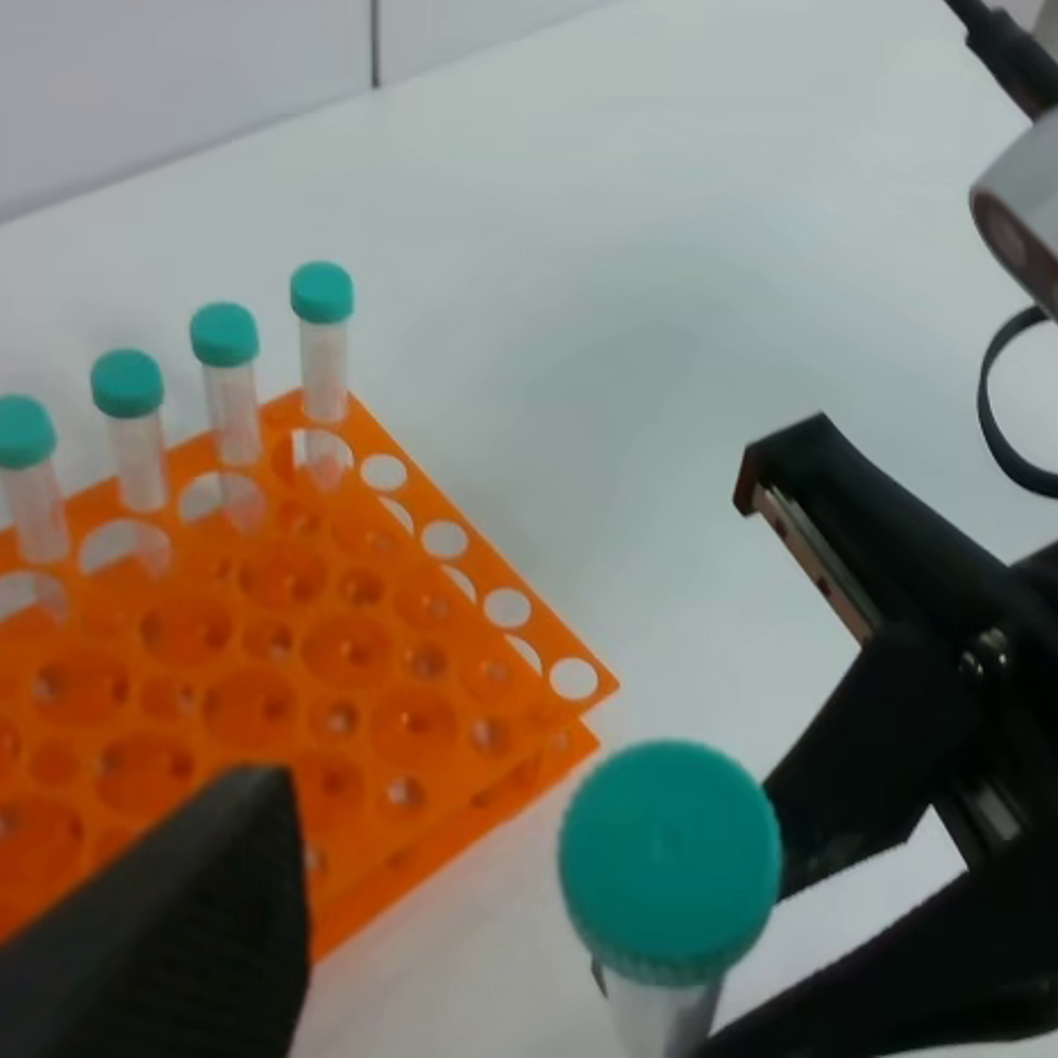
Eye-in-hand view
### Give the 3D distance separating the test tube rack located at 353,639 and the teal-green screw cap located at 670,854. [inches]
I get 15.2 inches.

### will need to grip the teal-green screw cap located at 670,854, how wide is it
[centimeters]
Somewhere near 1.9 centimeters.

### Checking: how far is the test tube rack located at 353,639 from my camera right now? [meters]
It's about 0.489 meters away.

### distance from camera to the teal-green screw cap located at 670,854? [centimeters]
I'd say 12.1 centimeters.

